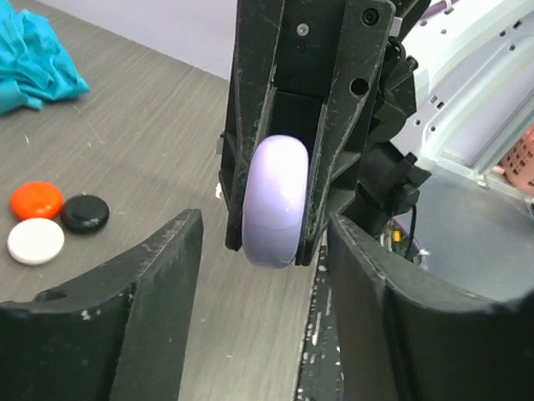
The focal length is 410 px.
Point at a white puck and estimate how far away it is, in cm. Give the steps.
Position in the image: (36, 238)
Opposite edges: (35, 218), (35, 265)
Apparent span = 265 - 218 = 47 px
True span ≈ 4.7 cm
Depth = focal length · true span / apparent span = 410 · 4.7 / 47 = 41.0 cm
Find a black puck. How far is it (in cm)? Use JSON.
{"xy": [85, 213], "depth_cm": 43.7}
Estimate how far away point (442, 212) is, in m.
0.685
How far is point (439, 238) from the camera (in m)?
0.630
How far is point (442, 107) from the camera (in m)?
0.450
